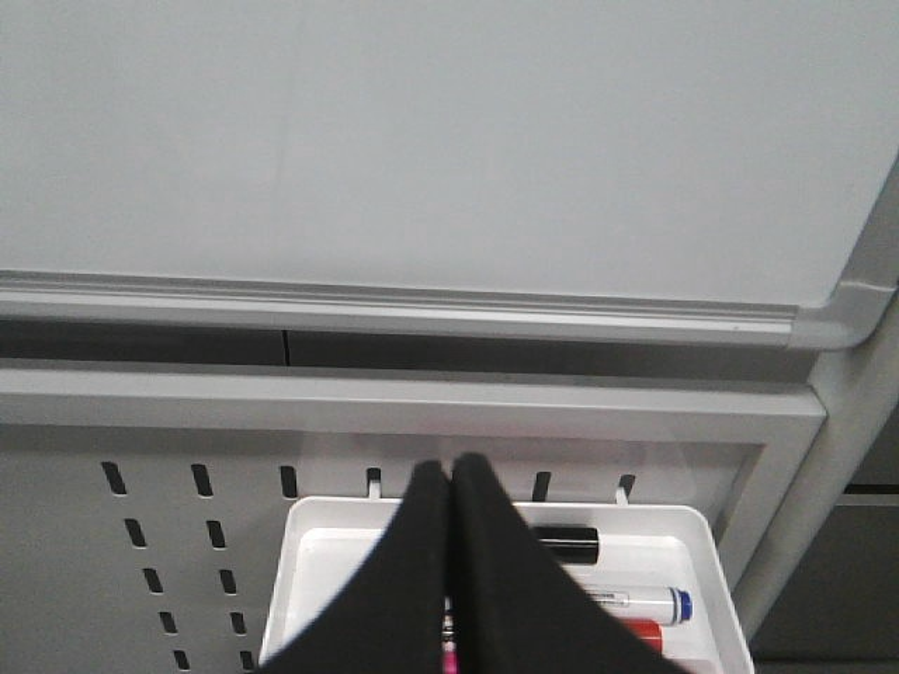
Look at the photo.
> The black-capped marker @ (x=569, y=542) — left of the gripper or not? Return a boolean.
False
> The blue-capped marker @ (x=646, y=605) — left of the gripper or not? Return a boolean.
False
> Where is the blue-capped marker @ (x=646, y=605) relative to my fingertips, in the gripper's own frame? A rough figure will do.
8 cm right, then 15 cm down, then 14 cm forward.
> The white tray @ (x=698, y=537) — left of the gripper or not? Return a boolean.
False
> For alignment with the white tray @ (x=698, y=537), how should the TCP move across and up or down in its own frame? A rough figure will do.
11 cm right, then 13 cm down.
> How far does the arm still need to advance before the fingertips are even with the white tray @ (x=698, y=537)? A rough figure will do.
16 cm.
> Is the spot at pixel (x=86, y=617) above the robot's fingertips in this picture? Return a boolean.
False.
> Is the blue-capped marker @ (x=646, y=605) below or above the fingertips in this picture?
Below.
